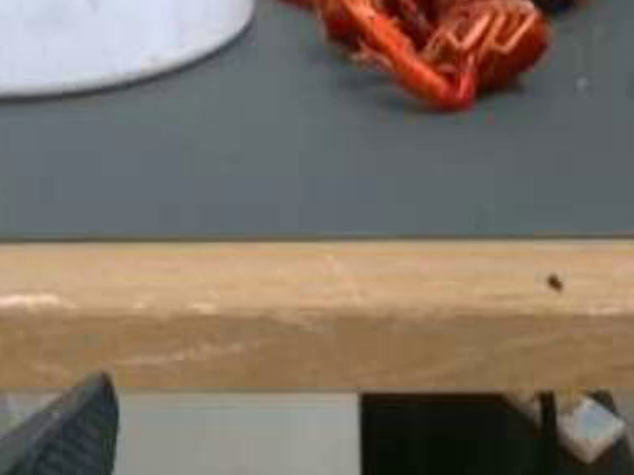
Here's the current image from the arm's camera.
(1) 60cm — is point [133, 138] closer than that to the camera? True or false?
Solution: true
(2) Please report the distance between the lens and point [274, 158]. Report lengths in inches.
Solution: About 11.5in from the camera.
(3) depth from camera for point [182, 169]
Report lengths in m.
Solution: The depth is 0.288m.
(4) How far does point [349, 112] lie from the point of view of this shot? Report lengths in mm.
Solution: About 323mm.
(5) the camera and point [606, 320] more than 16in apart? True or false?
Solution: false
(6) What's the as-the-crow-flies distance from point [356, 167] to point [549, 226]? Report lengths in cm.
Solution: ~7.3cm
